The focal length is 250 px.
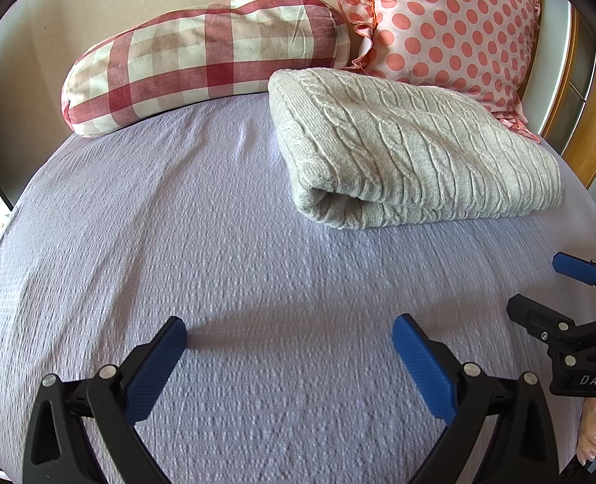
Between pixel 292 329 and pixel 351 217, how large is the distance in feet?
0.232

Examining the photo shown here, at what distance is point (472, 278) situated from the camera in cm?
13.1

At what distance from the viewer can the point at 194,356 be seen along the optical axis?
0.102m

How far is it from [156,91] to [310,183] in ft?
0.824

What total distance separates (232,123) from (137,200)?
124 millimetres

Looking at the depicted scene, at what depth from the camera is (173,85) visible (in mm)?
223

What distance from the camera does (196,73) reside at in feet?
0.728

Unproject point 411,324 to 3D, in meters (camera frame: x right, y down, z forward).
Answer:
(0.051, 0.036, 0.098)

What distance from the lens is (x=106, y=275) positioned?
118 millimetres

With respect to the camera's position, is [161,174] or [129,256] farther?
[161,174]

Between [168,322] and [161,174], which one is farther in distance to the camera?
[161,174]

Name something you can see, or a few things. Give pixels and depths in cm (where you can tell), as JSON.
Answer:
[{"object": "red-and-cream checked bolster", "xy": [199, 60], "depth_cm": 21.1}, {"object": "frill", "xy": [364, 30]}, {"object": "lilac bedsheet", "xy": [211, 270], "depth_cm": 13.0}, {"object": "cream cable-knit sweater", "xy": [405, 149]}]

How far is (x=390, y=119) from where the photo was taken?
13.3 centimetres

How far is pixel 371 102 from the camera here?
0.500ft

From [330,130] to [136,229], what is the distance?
0.138 meters

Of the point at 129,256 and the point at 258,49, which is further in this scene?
the point at 258,49

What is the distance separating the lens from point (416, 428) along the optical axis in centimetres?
8.2

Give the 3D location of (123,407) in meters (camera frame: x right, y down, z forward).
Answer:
(-0.053, 0.050, 0.048)
